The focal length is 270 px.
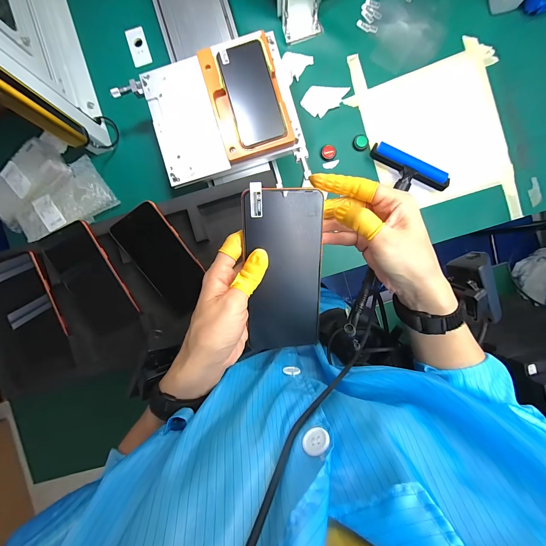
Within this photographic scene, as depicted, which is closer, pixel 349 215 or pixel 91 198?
pixel 349 215

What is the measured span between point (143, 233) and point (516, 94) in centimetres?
75.3

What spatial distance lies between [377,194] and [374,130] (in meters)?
0.40

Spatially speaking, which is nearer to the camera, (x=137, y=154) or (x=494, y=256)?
(x=137, y=154)

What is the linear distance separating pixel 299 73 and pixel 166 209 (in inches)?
15.97

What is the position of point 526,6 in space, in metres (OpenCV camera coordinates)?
(0.472, -0.496, 0.500)

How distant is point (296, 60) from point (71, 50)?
0.46 m

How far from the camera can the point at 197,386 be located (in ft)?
0.77

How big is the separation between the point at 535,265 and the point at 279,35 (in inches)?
31.60

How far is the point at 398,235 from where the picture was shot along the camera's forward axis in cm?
22.8

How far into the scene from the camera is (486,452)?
0.594 feet

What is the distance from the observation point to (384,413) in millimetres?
200

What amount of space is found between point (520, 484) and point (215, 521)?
182mm

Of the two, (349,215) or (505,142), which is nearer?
(349,215)

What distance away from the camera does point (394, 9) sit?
21.01 inches

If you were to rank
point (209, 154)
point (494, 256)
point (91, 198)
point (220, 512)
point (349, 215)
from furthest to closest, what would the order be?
point (494, 256) → point (91, 198) → point (209, 154) → point (349, 215) → point (220, 512)

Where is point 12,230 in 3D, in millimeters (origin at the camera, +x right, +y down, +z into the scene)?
(-539, -88, 556)

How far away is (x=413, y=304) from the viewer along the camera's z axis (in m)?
0.26

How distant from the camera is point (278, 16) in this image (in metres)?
0.52

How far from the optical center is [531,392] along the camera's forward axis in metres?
0.37

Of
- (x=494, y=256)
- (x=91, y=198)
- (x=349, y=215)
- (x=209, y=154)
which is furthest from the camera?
(x=494, y=256)

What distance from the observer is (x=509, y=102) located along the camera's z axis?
0.54 metres

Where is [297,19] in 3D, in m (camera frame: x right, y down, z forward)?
(0.047, -0.494, 0.525)
